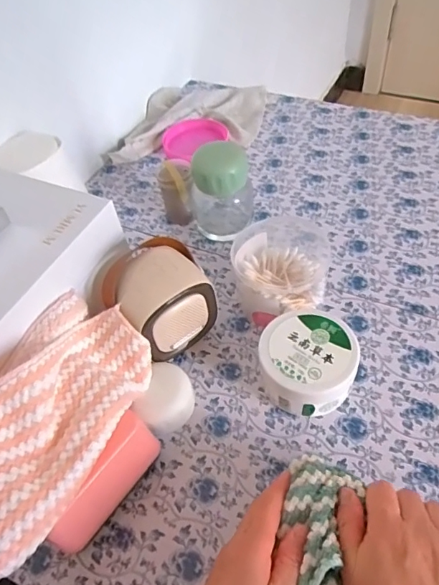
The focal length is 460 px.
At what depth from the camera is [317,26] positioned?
4.869 feet

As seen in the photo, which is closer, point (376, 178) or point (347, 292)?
point (347, 292)

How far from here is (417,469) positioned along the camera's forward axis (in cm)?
39.6

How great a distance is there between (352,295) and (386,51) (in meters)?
1.680

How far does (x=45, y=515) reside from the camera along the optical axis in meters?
0.317

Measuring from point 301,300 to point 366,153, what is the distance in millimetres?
331

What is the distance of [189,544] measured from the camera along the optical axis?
14.90 inches

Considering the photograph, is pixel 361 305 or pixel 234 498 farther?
pixel 361 305

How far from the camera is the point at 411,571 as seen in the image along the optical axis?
278 millimetres

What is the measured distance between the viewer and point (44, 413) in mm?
358

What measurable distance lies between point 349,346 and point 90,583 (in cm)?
30.0

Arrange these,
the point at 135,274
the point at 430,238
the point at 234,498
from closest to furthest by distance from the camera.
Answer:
the point at 234,498 < the point at 135,274 < the point at 430,238

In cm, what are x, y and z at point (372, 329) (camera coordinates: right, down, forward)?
(16.8, 4.1, 49.3)

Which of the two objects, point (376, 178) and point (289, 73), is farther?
point (289, 73)

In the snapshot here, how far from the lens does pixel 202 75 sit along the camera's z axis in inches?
36.78

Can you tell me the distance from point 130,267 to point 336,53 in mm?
1705

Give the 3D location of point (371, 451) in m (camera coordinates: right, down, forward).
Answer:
(0.140, 0.146, 0.410)

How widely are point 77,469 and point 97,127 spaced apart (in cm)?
55.2

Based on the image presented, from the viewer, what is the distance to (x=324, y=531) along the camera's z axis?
1.024 ft

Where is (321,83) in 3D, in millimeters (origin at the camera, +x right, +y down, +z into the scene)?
(381, -781, 1722)

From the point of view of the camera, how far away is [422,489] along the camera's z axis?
0.385 metres

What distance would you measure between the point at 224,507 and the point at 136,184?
49.0 cm

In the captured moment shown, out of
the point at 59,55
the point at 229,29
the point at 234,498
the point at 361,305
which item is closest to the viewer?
the point at 234,498
